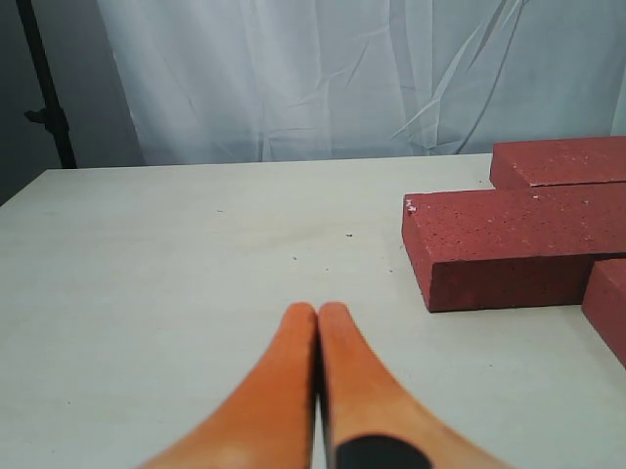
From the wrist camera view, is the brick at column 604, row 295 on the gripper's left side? Nope
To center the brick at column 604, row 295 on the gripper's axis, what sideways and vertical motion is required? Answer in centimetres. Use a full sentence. To line the gripper up with the brick at column 604, row 295 in its own frame, it should move 21.7 cm to the right and 11.3 cm down.
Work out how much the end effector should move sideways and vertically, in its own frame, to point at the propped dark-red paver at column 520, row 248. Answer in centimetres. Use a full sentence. To line the gripper up with the propped dark-red paver at column 520, row 248 in its own frame, it should move 16.6 cm to the right and 9.1 cm down.
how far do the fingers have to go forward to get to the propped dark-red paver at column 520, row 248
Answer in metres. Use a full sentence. Depth-wise, along the approach, the propped dark-red paver at column 520, row 248 lies in front of the fingers by 0.253 m.
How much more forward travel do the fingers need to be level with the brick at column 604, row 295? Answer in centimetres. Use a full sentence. To be level with the brick at column 604, row 295, the gripper must still advance 21.7 cm.
